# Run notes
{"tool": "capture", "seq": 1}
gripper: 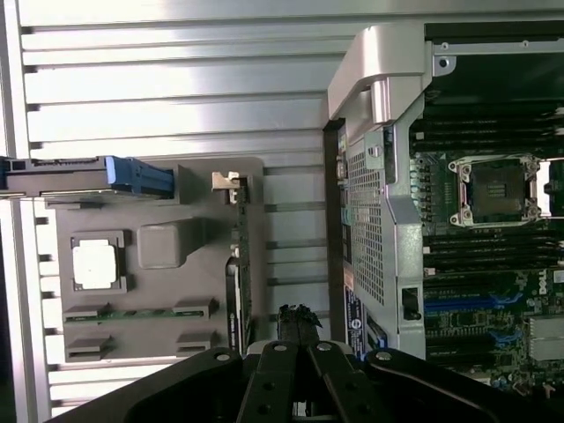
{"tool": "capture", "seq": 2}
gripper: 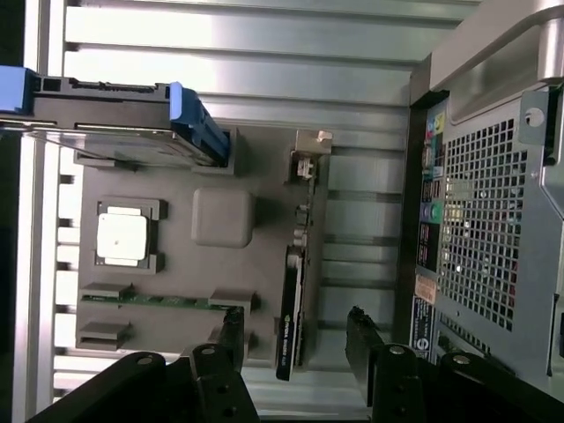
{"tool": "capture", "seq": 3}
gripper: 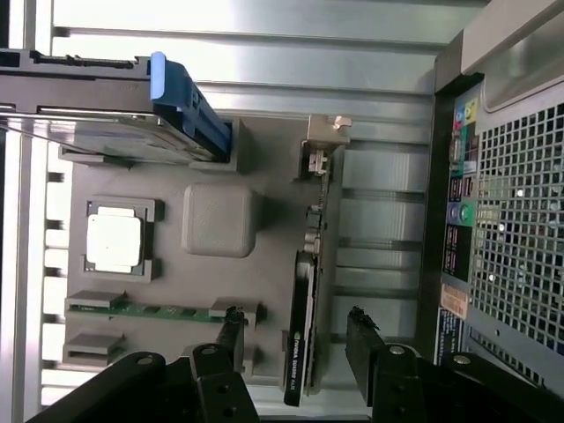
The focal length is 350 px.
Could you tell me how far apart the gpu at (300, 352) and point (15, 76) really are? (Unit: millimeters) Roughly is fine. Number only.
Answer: 190
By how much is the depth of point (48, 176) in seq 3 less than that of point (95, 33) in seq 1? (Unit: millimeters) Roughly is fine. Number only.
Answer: 76
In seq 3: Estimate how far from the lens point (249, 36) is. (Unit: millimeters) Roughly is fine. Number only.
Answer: 280
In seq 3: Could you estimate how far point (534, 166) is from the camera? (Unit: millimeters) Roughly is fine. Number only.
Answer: 171
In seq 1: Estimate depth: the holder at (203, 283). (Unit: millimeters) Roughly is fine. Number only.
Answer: 368
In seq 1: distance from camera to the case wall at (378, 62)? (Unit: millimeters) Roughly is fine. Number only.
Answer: 207
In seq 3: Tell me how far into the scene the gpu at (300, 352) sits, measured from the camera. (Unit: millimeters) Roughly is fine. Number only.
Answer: 205
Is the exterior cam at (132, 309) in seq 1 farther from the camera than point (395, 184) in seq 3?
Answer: Yes.
